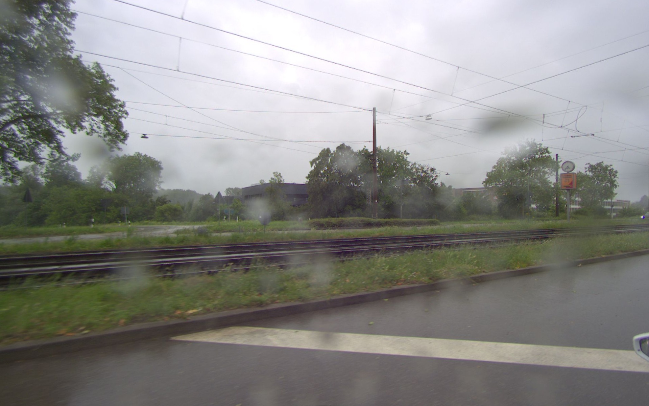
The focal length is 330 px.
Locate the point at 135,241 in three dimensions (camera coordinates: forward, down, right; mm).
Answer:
(11096, 1146, -6384)

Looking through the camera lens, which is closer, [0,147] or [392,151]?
[0,147]

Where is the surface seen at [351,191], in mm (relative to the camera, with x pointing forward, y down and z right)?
(51409, -2091, 3834)

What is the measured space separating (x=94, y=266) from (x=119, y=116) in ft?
78.3

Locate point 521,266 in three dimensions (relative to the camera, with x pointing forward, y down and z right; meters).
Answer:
(7.58, 1.33, 4.42)

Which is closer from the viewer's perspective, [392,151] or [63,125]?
[63,125]

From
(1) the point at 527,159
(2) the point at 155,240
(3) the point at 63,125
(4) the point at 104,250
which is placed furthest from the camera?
(1) the point at 527,159

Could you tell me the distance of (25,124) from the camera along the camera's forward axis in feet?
86.7

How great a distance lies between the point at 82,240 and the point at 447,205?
172ft

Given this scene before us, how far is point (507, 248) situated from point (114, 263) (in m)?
10.2

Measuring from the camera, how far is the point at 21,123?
26.3m

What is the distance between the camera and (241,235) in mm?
13081

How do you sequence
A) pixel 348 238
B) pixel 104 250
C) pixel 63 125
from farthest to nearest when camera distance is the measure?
1. pixel 63 125
2. pixel 348 238
3. pixel 104 250

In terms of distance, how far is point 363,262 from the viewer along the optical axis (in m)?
6.88

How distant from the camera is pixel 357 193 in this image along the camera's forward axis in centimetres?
5593

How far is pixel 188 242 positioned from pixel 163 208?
209 feet

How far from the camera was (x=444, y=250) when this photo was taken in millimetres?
8471

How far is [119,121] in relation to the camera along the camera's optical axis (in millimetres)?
26164

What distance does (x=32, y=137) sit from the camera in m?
26.2

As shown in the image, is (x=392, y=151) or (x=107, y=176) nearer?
(x=392, y=151)

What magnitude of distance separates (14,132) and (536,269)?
34880mm

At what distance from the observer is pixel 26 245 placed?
973 cm

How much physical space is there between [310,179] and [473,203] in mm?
32119
